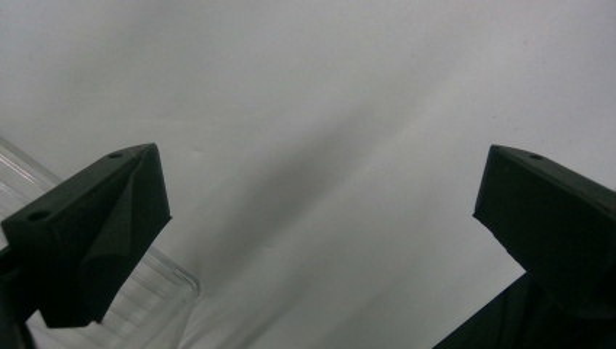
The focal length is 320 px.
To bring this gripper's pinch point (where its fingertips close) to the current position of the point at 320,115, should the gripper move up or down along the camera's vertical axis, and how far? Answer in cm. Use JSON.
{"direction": "up", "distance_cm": 3.3}

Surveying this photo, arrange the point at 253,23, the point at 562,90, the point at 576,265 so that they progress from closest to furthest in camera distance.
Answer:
the point at 576,265, the point at 253,23, the point at 562,90

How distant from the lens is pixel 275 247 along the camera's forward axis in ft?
0.504

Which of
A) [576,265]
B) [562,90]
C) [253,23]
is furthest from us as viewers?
[562,90]

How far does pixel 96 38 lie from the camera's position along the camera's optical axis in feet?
0.407

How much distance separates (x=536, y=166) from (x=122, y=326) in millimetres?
184

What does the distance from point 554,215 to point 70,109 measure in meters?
0.168

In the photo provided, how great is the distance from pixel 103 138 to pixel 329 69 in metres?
0.101

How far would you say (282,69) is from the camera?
134 mm

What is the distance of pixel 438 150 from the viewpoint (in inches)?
5.91

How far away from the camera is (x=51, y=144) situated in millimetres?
132

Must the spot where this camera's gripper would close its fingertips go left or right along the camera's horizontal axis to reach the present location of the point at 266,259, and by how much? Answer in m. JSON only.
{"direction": "left", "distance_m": 0.030}

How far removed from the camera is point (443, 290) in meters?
0.170

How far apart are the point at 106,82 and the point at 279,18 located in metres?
0.076

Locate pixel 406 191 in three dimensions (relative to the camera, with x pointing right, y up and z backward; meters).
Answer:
(0.049, -0.008, -0.153)

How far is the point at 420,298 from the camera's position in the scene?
0.556 feet

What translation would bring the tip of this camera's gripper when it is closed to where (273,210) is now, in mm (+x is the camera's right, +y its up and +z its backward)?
(-26, -10, -37)

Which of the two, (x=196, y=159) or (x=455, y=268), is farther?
(x=455, y=268)

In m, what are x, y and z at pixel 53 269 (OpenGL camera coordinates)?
(-0.044, -0.017, -0.054)

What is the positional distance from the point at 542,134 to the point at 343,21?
112mm

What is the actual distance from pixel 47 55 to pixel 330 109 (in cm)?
11.6

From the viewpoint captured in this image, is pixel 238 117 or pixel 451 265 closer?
pixel 238 117

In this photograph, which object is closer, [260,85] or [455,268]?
[260,85]

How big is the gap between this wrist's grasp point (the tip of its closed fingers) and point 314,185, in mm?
36

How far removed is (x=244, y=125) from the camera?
138mm

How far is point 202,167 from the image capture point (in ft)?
0.462

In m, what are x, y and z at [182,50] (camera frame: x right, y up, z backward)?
(-0.051, 0.051, -0.128)
